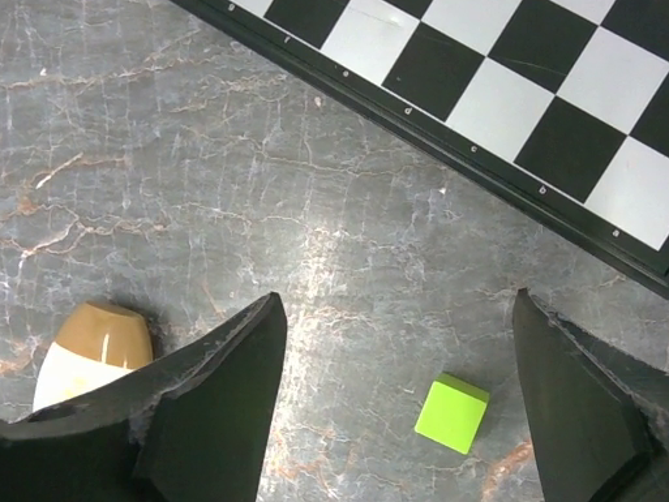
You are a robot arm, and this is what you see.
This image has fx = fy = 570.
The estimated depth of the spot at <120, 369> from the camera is 0.29 metres.
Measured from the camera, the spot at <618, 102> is 0.23 metres away.
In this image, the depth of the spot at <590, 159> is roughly 0.23 metres.
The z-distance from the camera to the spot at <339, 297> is 0.28 metres.
